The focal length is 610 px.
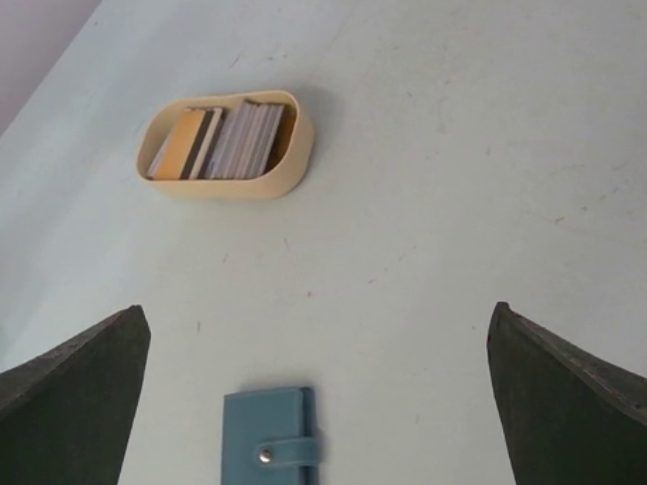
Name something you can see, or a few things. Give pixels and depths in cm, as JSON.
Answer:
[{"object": "teal-blue card holder", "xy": [269, 456], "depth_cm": 46.4}, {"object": "tan oval tray", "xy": [243, 183], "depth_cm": 56.6}]

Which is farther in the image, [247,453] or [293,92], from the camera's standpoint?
[293,92]

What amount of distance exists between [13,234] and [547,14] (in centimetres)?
64.8

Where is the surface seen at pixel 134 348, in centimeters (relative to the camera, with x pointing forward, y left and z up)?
(13.8, 4.3, -2.4)

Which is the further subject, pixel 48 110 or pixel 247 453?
pixel 48 110

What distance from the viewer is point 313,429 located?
1.570 ft

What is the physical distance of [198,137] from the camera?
2.041ft

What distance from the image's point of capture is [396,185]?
1.774 ft

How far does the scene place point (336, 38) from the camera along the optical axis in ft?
2.13

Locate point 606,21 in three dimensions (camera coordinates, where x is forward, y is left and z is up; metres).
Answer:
(0.521, -0.243, 0.189)

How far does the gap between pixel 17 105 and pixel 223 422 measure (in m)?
0.66

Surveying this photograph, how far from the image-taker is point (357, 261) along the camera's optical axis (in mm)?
526

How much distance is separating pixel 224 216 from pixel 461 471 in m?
0.33

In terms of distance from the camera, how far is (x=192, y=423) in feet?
1.73

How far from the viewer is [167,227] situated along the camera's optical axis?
0.64 metres

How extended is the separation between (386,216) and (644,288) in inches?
8.24

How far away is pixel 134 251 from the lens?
645 millimetres

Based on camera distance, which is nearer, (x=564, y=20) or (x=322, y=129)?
(x=564, y=20)
